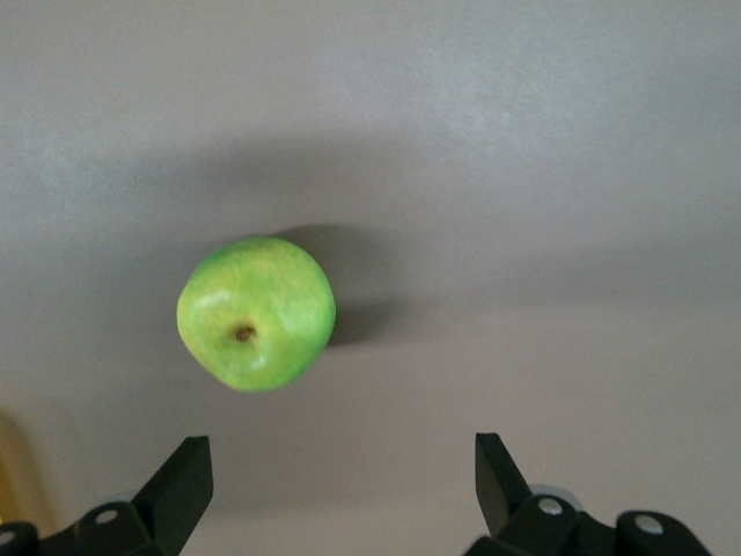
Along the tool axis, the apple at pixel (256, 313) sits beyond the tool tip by six centimetres.
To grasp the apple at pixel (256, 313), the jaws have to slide left.
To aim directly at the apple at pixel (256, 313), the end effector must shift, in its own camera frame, up.
